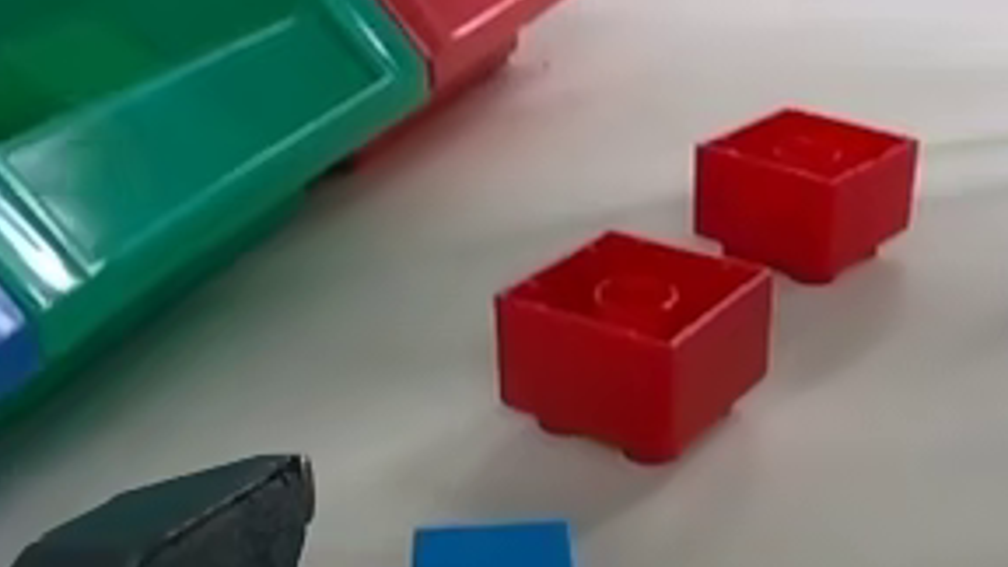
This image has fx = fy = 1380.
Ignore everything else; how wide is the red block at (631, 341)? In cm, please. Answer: 4.3 centimeters
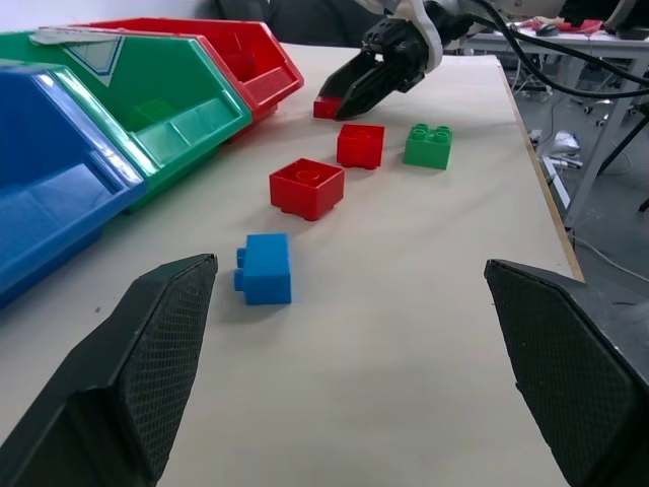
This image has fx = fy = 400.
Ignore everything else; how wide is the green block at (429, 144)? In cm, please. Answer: 3.1 centimeters
